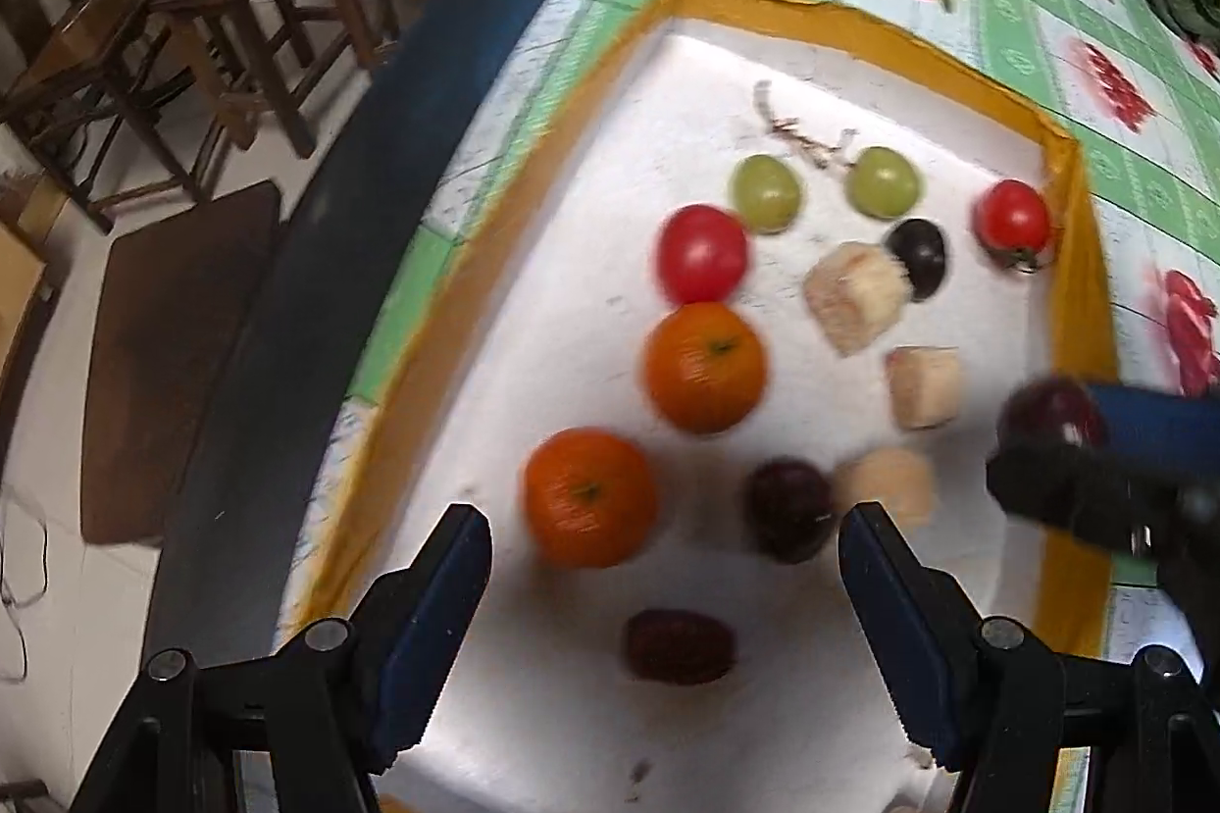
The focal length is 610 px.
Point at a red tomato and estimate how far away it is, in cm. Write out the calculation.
Pixel: (702, 254)
Opposite edges: (653, 259), (750, 248)
Apparent span = sqrt((750 - 653)^2 + (259 - 248)^2) = 98 px
Real span ≈ 2.8 cm
Distance from the camera = focal length * real span / apparent span = 610 * 2.8 / 98 = 17.4 cm
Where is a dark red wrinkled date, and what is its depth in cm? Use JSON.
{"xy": [679, 647], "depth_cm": 13.9}
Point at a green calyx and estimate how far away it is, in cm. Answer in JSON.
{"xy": [1024, 260], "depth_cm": 20.2}
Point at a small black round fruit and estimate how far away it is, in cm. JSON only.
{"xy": [919, 255], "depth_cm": 18.9}
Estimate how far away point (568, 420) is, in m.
0.17
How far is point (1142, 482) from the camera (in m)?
0.08
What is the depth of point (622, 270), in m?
0.19
